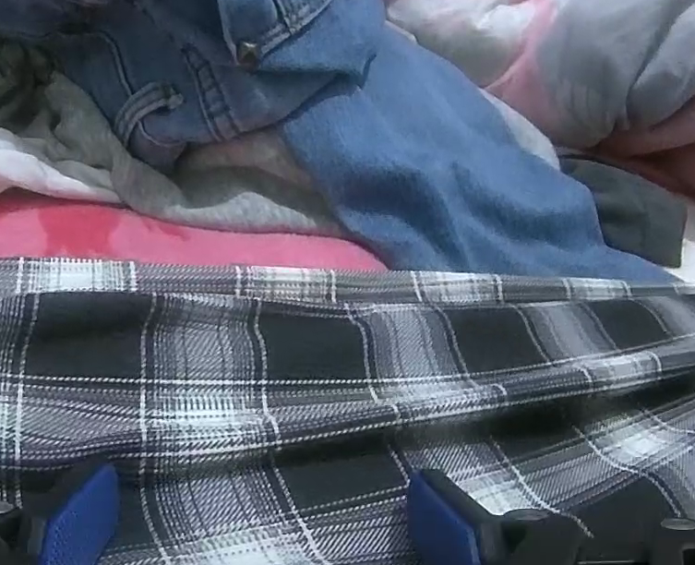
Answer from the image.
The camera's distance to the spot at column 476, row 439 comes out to 0.18 metres.
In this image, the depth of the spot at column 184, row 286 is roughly 0.19 metres.
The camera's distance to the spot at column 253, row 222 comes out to 0.27 metres.
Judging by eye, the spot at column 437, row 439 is 0.17 metres from the camera.
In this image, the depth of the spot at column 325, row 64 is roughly 0.27 metres.
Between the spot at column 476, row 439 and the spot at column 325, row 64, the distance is 0.16 metres.
